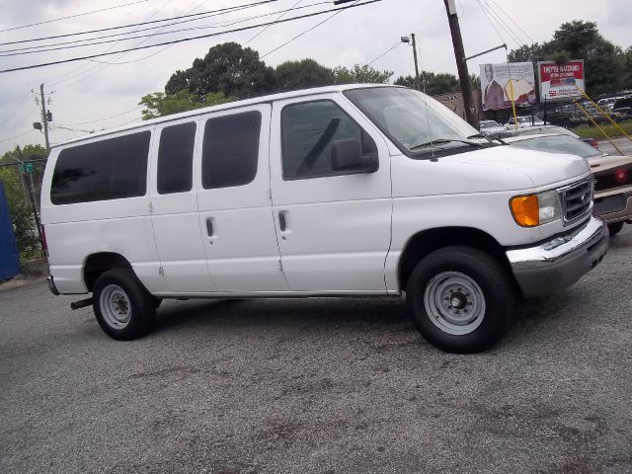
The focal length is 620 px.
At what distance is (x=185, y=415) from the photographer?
445cm

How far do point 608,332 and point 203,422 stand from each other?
313 centimetres

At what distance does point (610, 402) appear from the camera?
3709mm

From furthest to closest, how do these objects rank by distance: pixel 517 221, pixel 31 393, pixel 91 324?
pixel 91 324 > pixel 31 393 > pixel 517 221

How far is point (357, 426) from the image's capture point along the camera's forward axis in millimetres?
3875

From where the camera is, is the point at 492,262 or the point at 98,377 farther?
the point at 98,377

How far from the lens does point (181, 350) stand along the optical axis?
616 cm

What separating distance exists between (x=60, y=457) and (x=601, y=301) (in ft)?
15.0

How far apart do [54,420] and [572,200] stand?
4.33m

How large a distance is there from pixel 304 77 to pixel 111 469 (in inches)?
2109

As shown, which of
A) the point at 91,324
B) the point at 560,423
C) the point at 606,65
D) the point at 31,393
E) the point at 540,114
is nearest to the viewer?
the point at 560,423

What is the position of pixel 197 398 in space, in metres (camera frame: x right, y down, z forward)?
(-0.91, 1.23, 4.73)

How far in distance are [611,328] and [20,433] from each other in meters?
4.60

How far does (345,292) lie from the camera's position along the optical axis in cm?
522

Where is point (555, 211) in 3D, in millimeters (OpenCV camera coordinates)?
(1749, -184, 4523)

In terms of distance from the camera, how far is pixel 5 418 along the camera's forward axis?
4996 mm

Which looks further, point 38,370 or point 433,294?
point 38,370

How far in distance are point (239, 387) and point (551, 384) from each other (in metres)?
2.28

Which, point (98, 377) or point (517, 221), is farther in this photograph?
point (98, 377)

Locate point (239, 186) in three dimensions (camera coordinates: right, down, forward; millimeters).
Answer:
(-690, -459, 5586)

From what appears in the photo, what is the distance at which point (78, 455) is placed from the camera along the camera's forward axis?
407cm

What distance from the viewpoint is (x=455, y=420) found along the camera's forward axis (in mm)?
3766

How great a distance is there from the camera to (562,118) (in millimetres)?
31812
